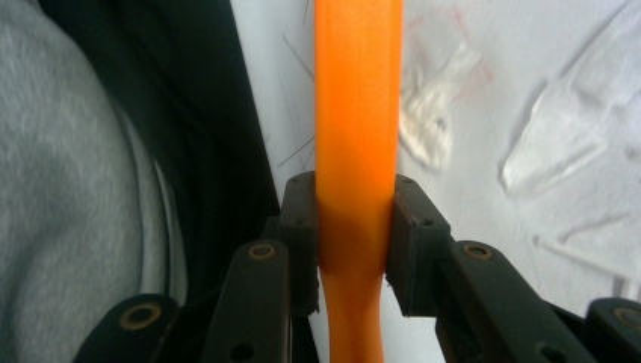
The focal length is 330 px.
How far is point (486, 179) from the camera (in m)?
0.154
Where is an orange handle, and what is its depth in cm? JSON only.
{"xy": [357, 23], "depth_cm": 7.8}
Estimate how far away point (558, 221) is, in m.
0.149
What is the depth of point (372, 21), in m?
0.078
